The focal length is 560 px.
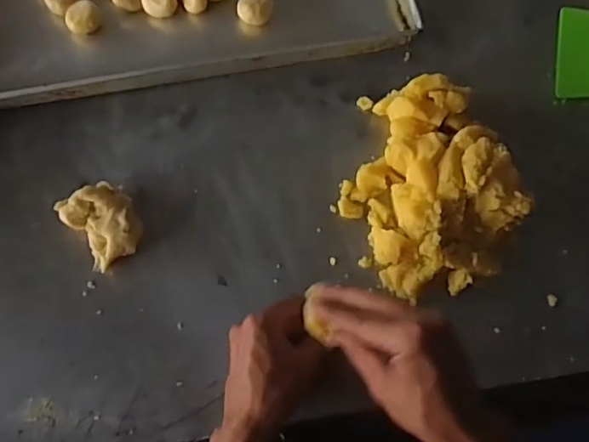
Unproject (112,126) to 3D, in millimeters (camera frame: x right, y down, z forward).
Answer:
(-191, -100, 592)

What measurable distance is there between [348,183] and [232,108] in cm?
15.0

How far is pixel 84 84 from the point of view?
61.1 cm

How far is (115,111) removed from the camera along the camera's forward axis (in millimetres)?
596

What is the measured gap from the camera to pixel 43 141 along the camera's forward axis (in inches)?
22.84

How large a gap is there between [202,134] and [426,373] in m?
0.345

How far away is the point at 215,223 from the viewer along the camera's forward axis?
1.819 ft

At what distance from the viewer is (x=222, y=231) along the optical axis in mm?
551

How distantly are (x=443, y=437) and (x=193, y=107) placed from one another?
0.407m

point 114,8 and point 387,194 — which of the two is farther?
point 114,8

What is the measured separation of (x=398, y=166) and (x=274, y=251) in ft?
0.478

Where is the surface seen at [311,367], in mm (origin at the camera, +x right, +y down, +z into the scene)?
(14, 117, 447)

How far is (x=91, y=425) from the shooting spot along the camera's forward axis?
0.482m

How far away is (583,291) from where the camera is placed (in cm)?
51.9

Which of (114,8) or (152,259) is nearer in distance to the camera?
(152,259)

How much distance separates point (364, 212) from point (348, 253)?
4.7cm

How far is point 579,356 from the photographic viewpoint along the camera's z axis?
48.3cm

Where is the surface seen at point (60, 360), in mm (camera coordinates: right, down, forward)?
(-211, 126, 507)

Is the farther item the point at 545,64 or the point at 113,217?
the point at 545,64

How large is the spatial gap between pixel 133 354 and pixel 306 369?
16.7cm

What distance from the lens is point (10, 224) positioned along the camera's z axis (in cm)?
55.1
